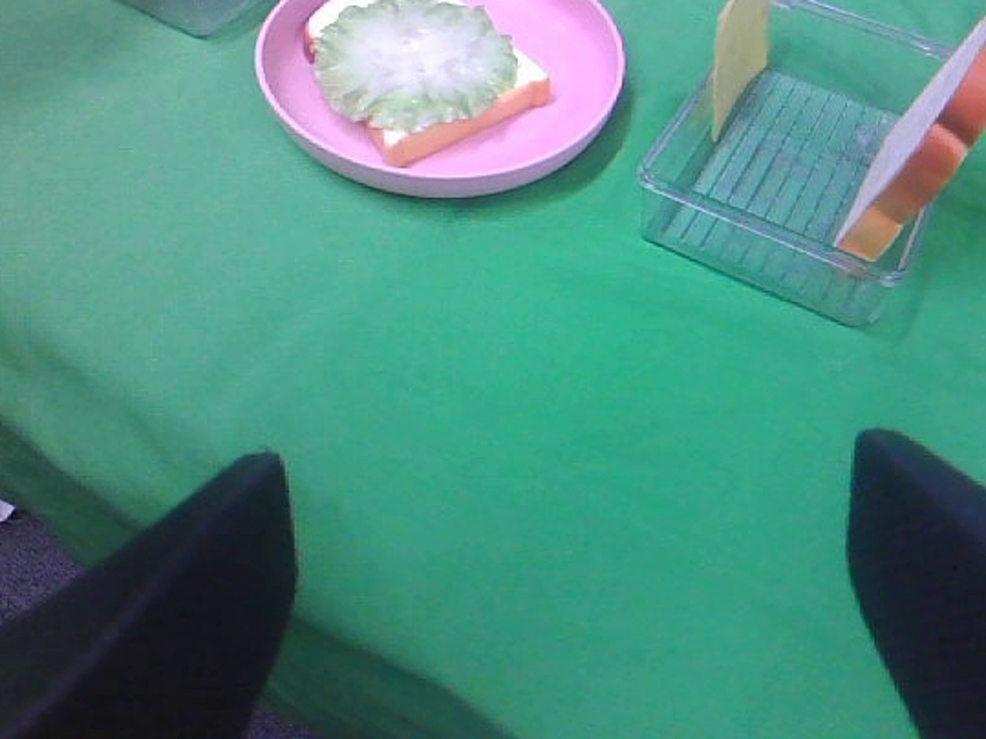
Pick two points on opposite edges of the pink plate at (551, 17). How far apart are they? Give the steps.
Real size ≈ 19.9 cm
Edges: (257, 71), (622, 71)
Apparent size = 622 − 257 = 365 px
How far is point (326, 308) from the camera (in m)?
0.429
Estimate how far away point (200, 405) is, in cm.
39.3
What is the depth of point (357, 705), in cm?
36.7
